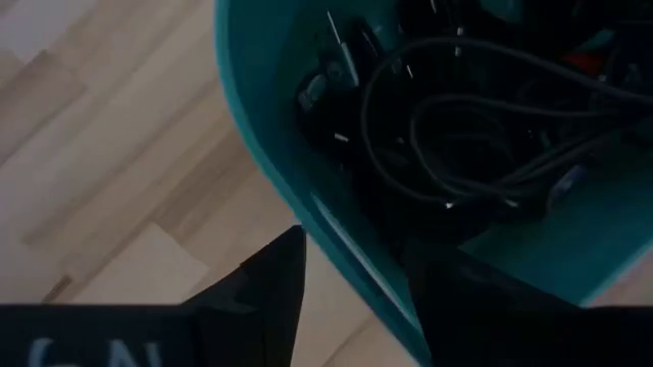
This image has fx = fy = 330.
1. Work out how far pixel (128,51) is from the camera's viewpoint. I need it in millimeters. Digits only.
172
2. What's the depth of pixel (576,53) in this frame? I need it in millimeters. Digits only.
168
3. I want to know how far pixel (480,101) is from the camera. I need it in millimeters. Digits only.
164
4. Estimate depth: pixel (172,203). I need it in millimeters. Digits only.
183
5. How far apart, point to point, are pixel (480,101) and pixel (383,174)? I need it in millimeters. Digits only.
62
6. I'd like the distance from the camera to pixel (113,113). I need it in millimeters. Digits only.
173
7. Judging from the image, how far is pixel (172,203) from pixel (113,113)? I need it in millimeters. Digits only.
56
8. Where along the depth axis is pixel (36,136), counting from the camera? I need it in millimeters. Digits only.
168
